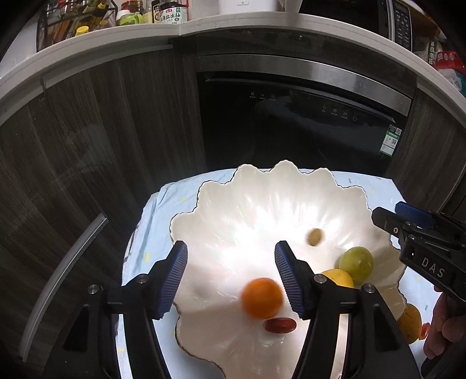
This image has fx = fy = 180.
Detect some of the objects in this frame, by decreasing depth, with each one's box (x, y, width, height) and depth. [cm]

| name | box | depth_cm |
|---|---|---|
| black built-in oven | [197, 55, 214, 121] | 43.5 |
| yellow fruit | [307, 229, 17, 17] | 22.8 |
| white scalloped bowl | [170, 161, 236, 218] | 22.7 |
| green round fruit | [338, 246, 36, 38] | 15.8 |
| orange fruit | [241, 278, 42, 42] | 14.8 |
| red date | [264, 317, 33, 17] | 14.4 |
| yellow fruit | [322, 269, 32, 19] | 14.1 |

